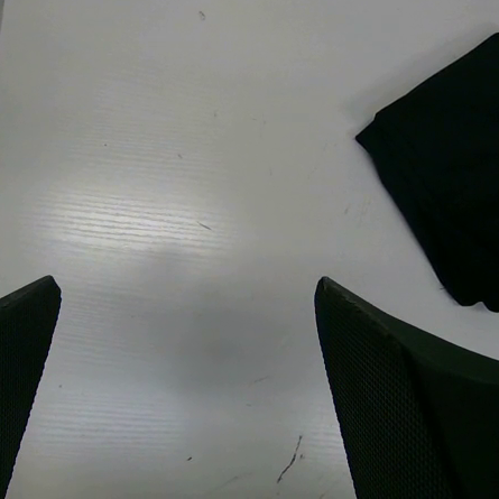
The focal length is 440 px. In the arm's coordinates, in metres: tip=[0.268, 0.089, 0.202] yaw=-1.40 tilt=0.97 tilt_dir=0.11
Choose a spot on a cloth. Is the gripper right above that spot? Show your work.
Cloth: at (464, 151)
Where the gripper would land: (175, 276)
Offset right in the image ≈ 0.235 m
Offset up in the image ≈ 0.102 m
Image right, in the arm's axes = (cos(yaw), sin(yaw)) = (cos(-1.40), sin(-1.40)) = (0.170, -0.985)
Image up, in the arm's axes = (-sin(yaw), cos(yaw)) = (0.985, 0.170)
Move = offset right × image right + offset up × image up = 0.235 × (0.170, -0.985) + 0.102 × (0.985, 0.170) = (0.140, -0.214) m
Target = tip + move = (0.268, 0.089) + (0.140, -0.214) = (0.408, -0.125) m
Distance to move = √(0.140² + (-0.214)²) = 0.256 m
Lined up (within 0.02 m)? 0.256 ≥ 0.02, so no
